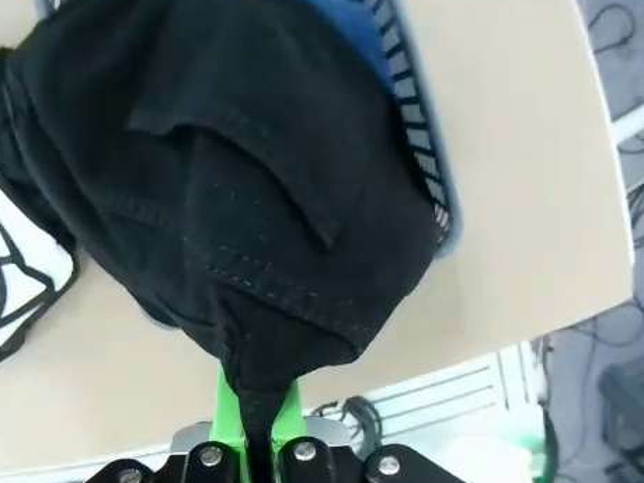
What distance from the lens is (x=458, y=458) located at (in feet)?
2.111

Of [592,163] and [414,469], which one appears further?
[592,163]

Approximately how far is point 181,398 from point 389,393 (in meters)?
0.280

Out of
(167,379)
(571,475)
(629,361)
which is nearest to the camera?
(167,379)

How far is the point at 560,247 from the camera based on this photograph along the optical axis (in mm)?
451

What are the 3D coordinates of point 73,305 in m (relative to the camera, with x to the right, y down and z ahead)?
(-0.250, 0.063, 0.471)

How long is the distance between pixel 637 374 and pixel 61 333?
1.656 m

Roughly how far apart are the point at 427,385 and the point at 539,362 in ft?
3.248

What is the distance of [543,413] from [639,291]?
1022 mm

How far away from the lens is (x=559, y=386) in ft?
4.854

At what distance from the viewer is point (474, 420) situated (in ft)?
2.157

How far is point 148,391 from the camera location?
0.495 metres

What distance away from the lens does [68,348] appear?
1.589ft

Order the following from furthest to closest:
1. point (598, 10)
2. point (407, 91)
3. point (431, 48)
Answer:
point (598, 10) > point (431, 48) > point (407, 91)

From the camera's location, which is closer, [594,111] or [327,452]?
[327,452]

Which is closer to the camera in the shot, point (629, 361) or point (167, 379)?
point (167, 379)

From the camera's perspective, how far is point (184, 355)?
1.585ft

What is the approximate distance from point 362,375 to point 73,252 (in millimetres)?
300

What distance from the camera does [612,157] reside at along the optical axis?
0.426 meters

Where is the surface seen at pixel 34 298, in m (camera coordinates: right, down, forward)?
(-0.264, 0.051, 0.417)

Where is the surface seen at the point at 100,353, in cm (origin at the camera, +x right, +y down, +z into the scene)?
(-22.8, 11.4, 48.5)

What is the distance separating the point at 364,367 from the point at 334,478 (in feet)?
1.291

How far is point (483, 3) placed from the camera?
39.5 cm
